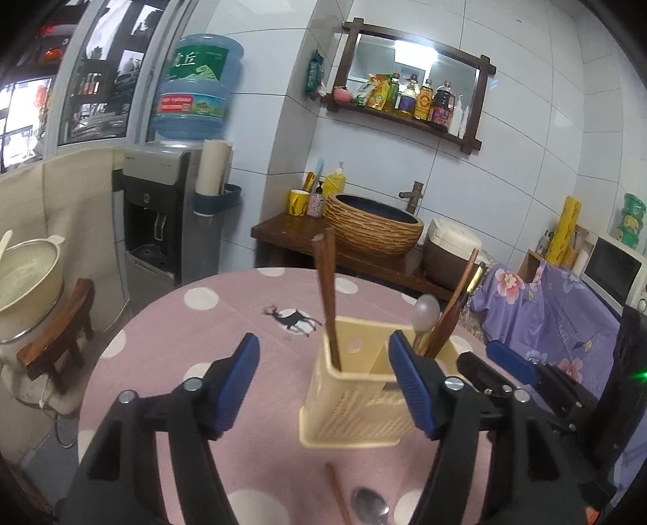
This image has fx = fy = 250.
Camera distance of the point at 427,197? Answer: 108.0 cm
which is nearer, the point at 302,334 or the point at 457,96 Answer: The point at 302,334
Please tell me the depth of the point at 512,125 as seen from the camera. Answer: 79.9 cm
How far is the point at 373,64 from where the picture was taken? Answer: 87.0 cm
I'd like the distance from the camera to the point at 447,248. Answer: 69.3 cm
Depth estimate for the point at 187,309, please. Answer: 39.4 cm
